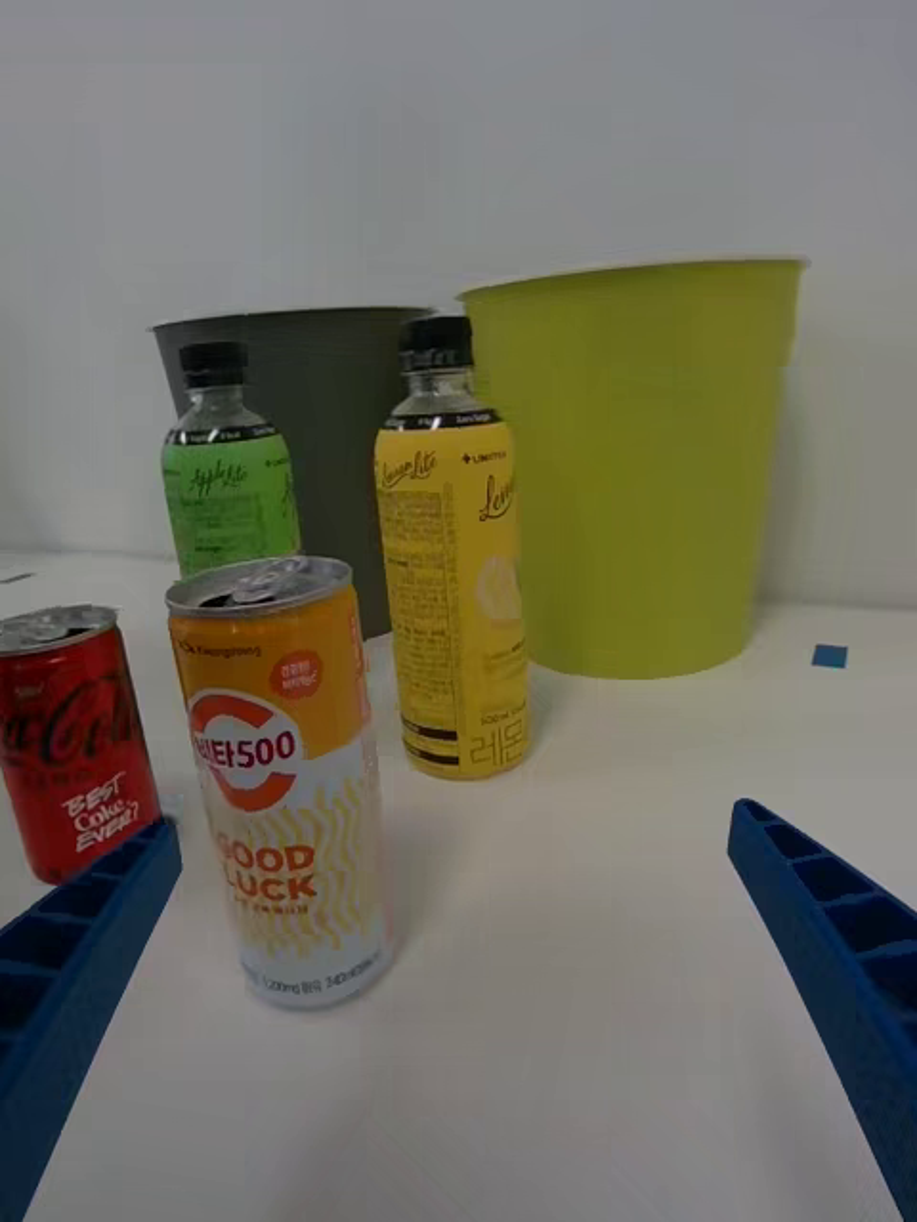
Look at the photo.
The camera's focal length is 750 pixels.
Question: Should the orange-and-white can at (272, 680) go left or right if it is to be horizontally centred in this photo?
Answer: Right.

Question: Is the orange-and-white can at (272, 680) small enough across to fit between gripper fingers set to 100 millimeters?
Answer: Yes.

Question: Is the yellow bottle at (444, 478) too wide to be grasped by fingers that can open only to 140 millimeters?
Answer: No.

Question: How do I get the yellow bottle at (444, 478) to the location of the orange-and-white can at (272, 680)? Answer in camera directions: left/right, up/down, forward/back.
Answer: Left 43 millimeters, down 73 millimeters, back 115 millimeters.

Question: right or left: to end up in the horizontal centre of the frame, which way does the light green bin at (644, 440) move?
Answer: Left.

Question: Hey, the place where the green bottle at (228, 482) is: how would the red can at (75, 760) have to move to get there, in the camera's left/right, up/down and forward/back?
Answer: Right 33 millimeters, up 118 millimeters, forward 81 millimeters.

